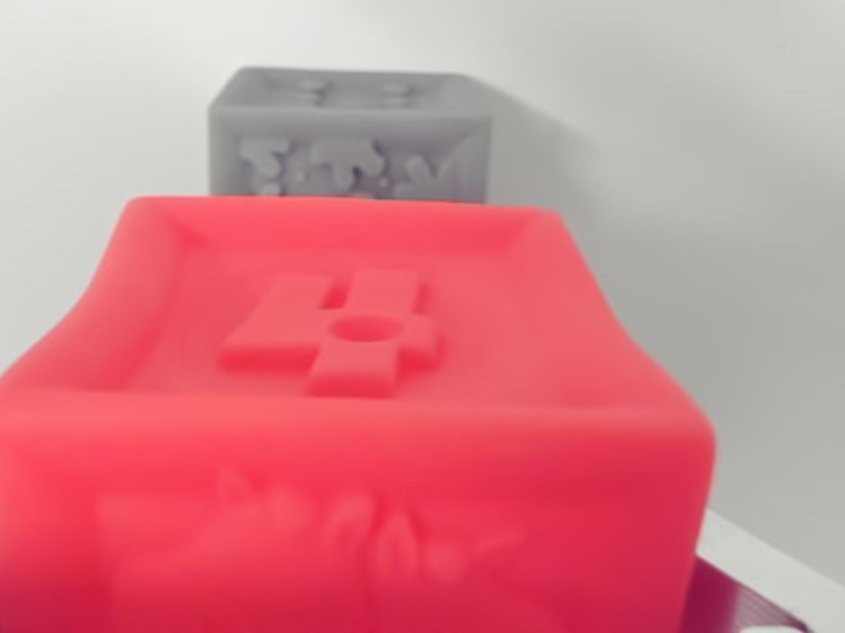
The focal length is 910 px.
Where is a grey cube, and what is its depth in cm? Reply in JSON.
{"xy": [383, 135], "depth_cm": 17.6}
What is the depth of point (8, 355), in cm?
24.5
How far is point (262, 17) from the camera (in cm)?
22.0
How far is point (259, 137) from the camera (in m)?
0.176
